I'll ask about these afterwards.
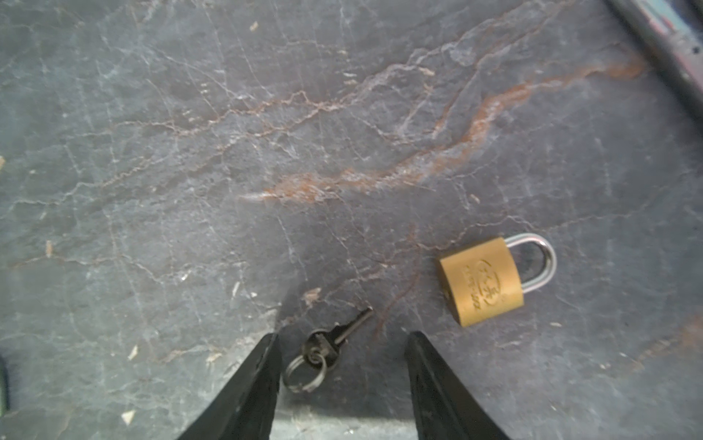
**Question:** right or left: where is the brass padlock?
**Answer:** Right.

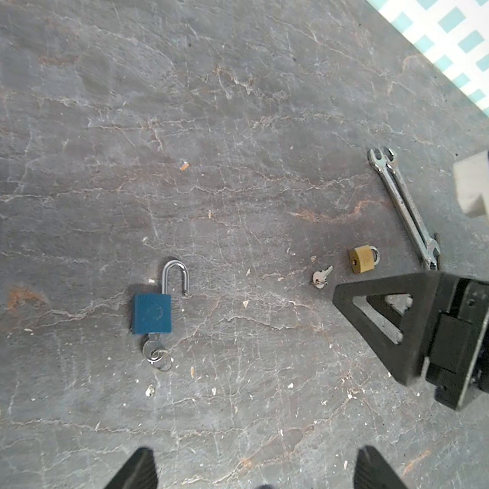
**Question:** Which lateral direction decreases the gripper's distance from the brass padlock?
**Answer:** Right.

